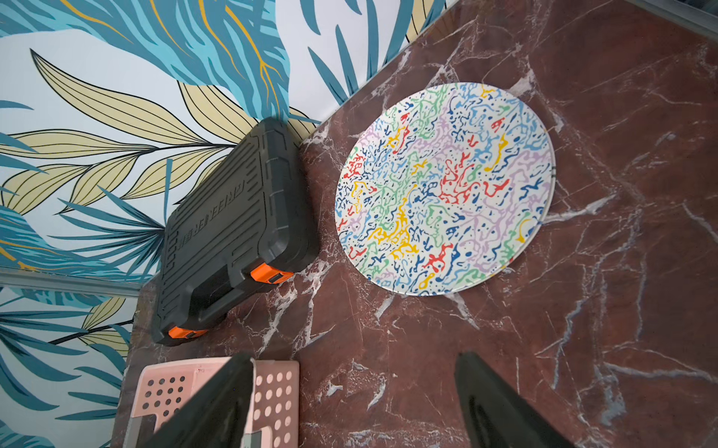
> how far forward along the approach axis is the plate at (x=445, y=189) relative to the finger tips
Report lengths in cm. Roughly is fine.
22
> In the left-right direction, how far is the plate at (x=445, y=189) from the fingers in cm? Roughly is fine. Count right as positive.
+11
